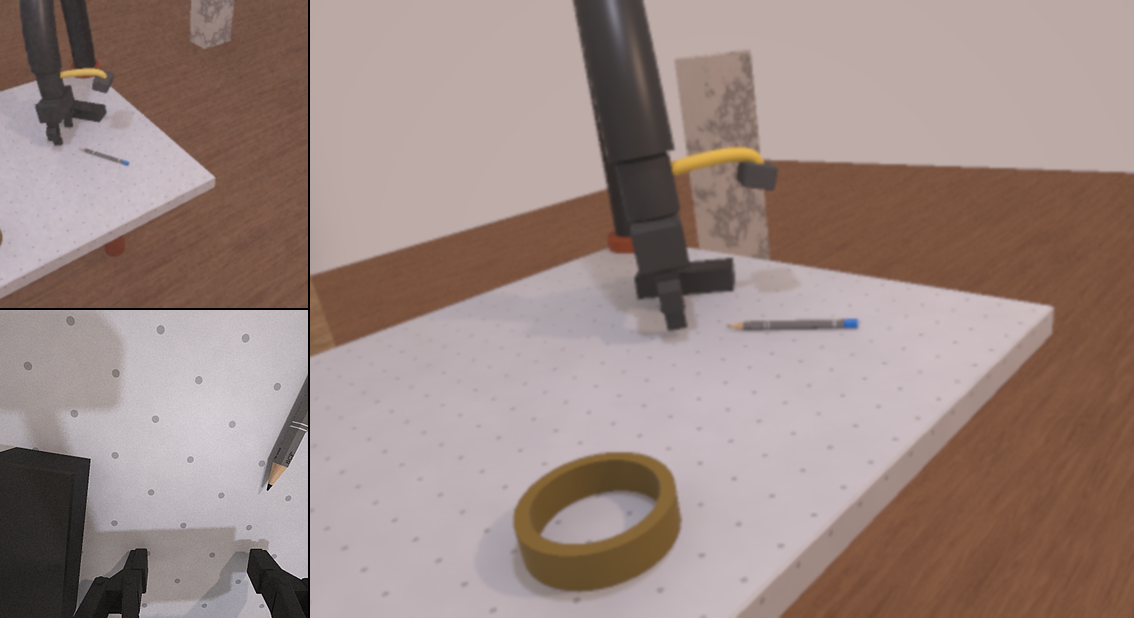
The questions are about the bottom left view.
Q: How far does the camera sit from the block near (33, 532)? A rough figure will do.
A: Roughly 0.10 m from the viewpoint.
Q: Give me the depth of the point at (249, 354). A rough figure will do.
A: Roughly 0.11 m.
Q: From this vantage point, how far off is the point at (49, 316)? A rough figure will do.
A: Maybe 0.10 m.
